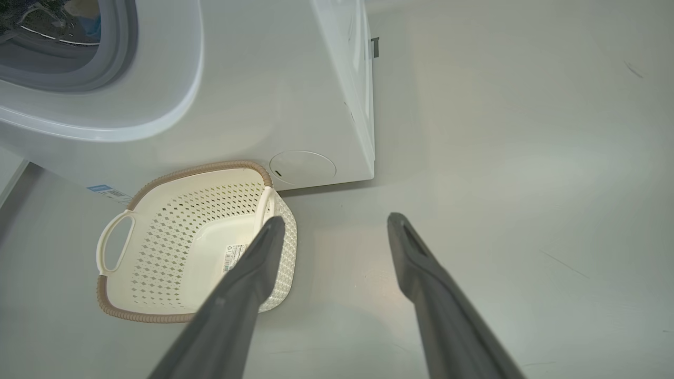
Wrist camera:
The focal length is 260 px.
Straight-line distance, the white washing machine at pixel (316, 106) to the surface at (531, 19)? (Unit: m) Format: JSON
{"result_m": 0.57}

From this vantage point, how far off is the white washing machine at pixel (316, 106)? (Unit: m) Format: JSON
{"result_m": 0.30}

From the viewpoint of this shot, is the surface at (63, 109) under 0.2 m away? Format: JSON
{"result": false}

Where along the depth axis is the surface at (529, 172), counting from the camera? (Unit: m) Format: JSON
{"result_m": 0.40}

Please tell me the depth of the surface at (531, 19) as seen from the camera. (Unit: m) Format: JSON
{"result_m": 0.55}

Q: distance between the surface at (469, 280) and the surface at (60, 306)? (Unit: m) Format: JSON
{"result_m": 0.88}

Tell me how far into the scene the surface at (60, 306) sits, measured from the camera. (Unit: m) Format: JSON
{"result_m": 0.57}

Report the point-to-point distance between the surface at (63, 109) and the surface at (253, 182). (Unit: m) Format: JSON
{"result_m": 0.28}

